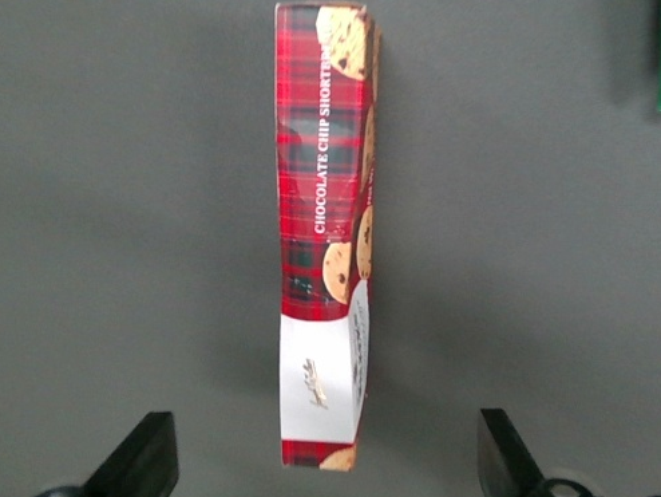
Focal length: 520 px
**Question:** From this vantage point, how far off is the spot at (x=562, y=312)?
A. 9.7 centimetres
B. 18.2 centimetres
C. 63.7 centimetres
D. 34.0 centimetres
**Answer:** D. 34.0 centimetres

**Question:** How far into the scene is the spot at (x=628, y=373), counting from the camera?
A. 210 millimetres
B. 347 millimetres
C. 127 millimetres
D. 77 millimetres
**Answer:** B. 347 millimetres

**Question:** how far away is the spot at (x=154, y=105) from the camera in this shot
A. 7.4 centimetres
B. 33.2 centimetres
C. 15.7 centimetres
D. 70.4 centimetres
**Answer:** B. 33.2 centimetres

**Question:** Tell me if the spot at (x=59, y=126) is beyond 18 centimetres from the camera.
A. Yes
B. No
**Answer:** A. Yes

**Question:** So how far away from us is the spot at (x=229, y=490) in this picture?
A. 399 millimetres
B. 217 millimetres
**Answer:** A. 399 millimetres

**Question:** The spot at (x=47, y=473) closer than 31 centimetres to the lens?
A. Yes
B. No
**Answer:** B. No

